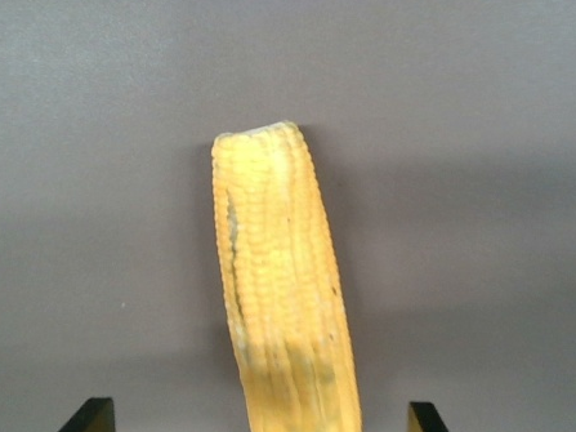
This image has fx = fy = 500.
[INFO] the cob at (284, 302) depth estimate: 19.3 cm
[INFO] the surface at (93, 372) depth estimate: 24.4 cm
[INFO] the surface at (264, 343) depth estimate: 19.6 cm
